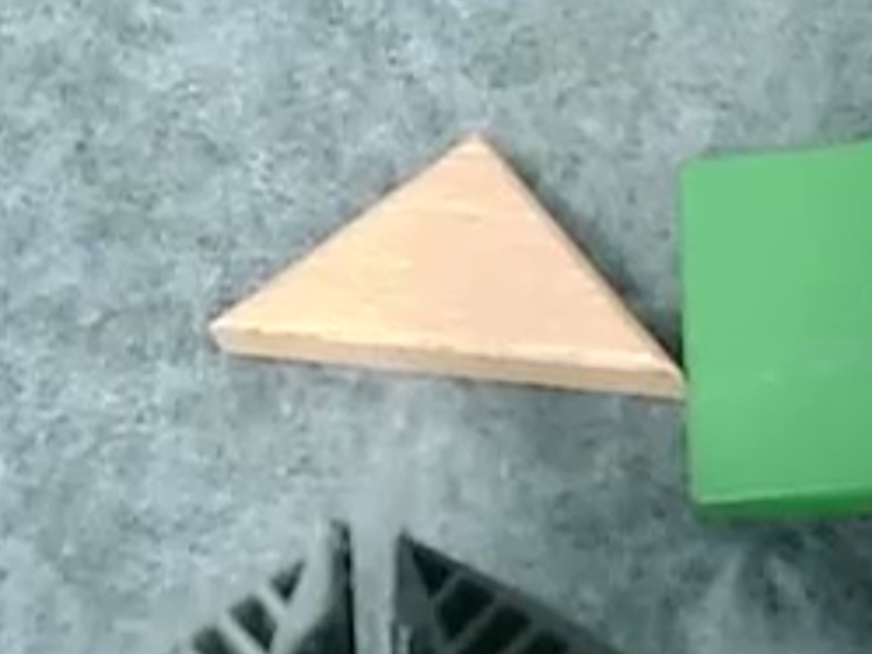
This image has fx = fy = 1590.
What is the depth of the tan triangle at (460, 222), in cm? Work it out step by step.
True size ≈ 2.7 cm
Edges: (444, 375), (470, 139)
Size in the image = √((470 − 444)² + (375 − 139)²) = 237 px
Depth = focal length × true size ÷ size in the image = 1590 × 2.7 ÷ 237 = 18.1 cm
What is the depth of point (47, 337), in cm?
18.0
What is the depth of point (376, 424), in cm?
17.2
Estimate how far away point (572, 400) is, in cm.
16.9
